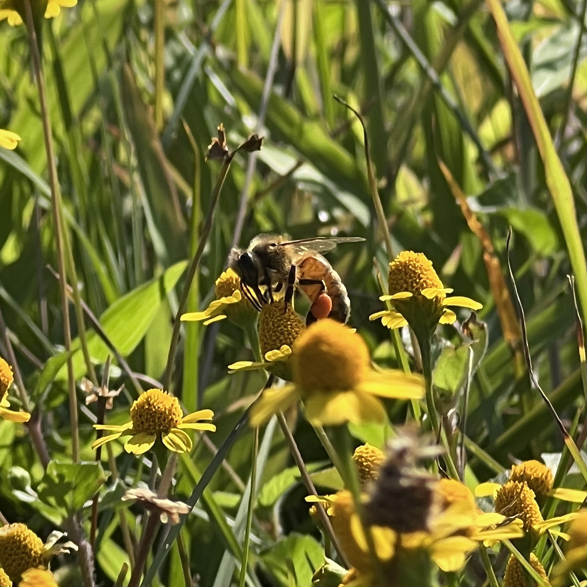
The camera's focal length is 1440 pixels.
Question: How far is the thin twig located at 310,485 from where the picture was taken, in m? Just the number.
Answer: 0.14

